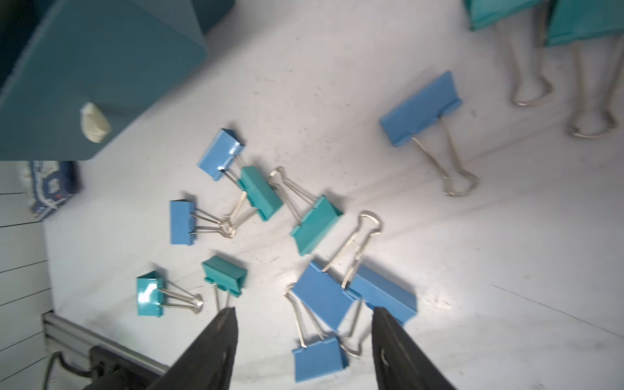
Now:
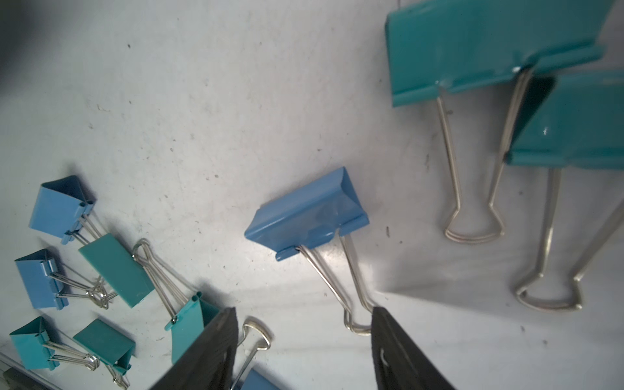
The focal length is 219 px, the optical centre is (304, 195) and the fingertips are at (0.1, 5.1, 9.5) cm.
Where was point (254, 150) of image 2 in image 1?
[377, 82]
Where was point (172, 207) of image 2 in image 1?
[309, 135]
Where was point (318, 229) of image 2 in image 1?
[425, 121]
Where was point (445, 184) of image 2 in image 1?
[510, 73]
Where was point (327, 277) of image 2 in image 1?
[431, 156]
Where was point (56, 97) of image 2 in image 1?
[234, 79]
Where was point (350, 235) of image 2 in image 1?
[447, 122]
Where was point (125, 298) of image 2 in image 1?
[260, 214]
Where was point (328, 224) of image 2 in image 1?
[432, 114]
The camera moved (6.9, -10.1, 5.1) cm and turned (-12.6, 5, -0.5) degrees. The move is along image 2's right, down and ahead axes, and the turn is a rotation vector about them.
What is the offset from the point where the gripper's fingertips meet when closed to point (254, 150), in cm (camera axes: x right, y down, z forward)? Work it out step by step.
Match in image 1: (377, 82)
Lens distortion: small, but non-square pixels can throw off triangulation
Depth ≈ 10.6 cm
Right of the camera ≈ -2.4 cm
Down from the camera ≈ -2.0 cm
From the fingertips = (right, down, depth) − fingertips = (-2.4, -2.0, 10.6) − (0.1, 5.1, 9.5) = (-2.5, -7.1, 1.1) cm
Between the fingers? no
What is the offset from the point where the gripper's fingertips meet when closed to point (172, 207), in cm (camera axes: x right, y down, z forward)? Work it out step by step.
Match in image 1: (309, 135)
Lens distortion: small
With the camera's turn undone = (309, 135) rotated by (12.6, -5, 0.5) degrees = (290, 79)
Shift in y = 79 − 207 = -128 px
Pixels from centre = 79 − 195 = -116 px
Depth = (focal length × move down − pixels from centre × move ahead) ÷ shift = (219 × (-10.1) − (-116) × 5.1) ÷ (-128) = (-2211.9 − (-591.6)) ÷ (-128) = -1620.3 ÷ (-128) = 12.7 cm
Right of the camera = (x − centre x) × depth ÷ focal length = (172 − 304) × 12.7 ÷ 219 = -7.7 cm
Down from the camera = (y − centre y) × depth ÷ focal length = (207 − 195) × 12.7 ÷ 219 = 0.7 cm
From the fingertips = (right, down, depth) − fingertips = (-7.7, 0.7, 12.7) − (0.1, 5.1, 9.5) = (-7.8, -4.4, 3.2) cm
Between the fingers? no
